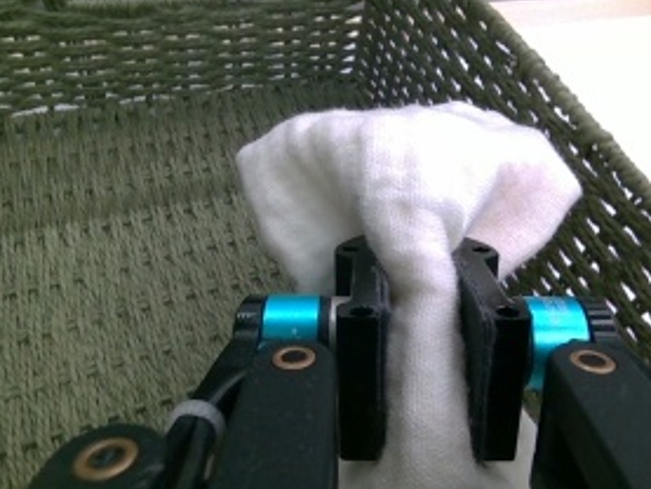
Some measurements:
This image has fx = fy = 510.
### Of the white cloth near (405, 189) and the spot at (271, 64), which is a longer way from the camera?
the spot at (271, 64)

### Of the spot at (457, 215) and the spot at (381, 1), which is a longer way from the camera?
the spot at (381, 1)

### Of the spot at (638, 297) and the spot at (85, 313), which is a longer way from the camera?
the spot at (85, 313)

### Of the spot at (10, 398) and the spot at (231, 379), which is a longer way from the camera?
the spot at (10, 398)

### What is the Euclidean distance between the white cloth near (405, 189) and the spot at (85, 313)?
0.187m

